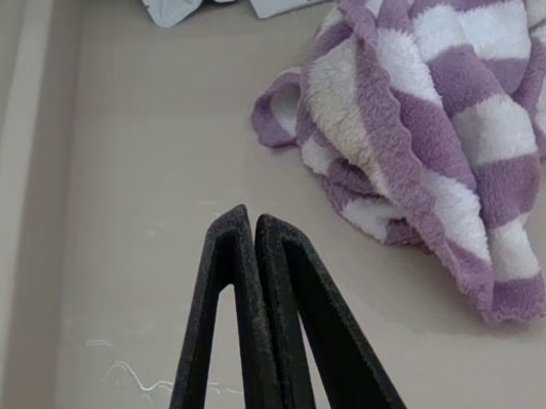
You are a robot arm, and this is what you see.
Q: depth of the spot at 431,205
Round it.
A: 28 cm
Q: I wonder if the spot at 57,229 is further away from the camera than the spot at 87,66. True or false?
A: False
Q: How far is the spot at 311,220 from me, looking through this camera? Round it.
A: 34 cm
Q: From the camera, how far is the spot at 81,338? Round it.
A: 29 cm
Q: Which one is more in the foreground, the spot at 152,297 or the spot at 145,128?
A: The spot at 152,297
